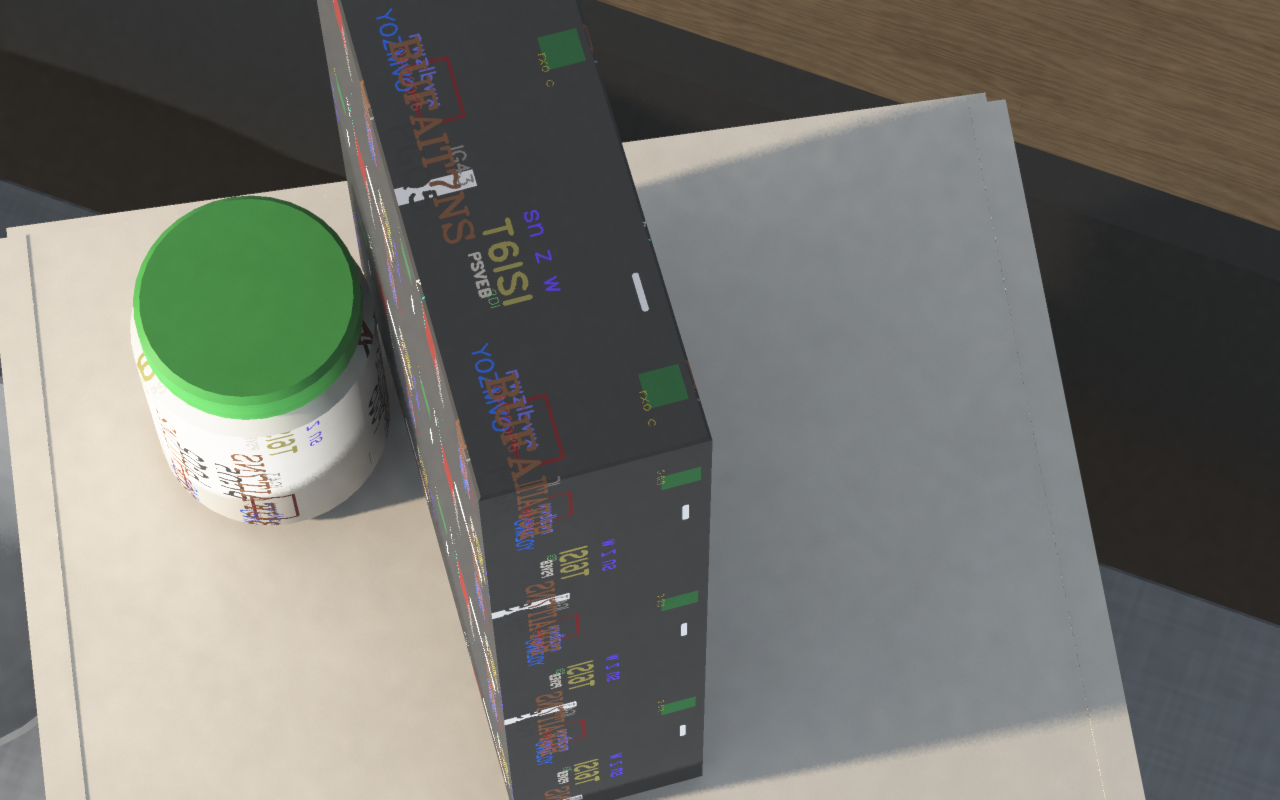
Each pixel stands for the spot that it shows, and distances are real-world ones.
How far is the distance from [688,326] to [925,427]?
8.0 centimetres

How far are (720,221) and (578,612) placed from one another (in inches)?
10.46

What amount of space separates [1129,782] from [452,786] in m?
0.201

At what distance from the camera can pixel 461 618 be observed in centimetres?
126.9

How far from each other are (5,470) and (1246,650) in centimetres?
52.7

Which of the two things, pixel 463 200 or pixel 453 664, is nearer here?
pixel 463 200

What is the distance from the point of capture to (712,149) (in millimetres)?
1343

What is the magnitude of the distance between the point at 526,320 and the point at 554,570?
76 millimetres

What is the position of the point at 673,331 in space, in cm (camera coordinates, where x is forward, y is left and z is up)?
(101.5, -0.8, 1.6)

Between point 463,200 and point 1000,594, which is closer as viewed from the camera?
point 463,200

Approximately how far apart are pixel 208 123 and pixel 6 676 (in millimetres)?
271

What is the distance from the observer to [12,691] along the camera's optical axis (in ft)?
5.802

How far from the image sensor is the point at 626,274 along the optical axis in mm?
1021

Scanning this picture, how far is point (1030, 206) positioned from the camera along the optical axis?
5.416ft

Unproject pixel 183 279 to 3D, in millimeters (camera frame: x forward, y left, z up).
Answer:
(1219, 130, 34)

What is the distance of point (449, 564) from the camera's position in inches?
49.37

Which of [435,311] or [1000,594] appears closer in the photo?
[435,311]

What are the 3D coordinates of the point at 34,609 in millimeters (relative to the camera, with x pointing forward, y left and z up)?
(1288, 183, -63)

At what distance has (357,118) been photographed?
3.616 ft

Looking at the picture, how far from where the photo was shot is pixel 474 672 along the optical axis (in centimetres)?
127.7

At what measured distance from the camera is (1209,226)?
1638 millimetres
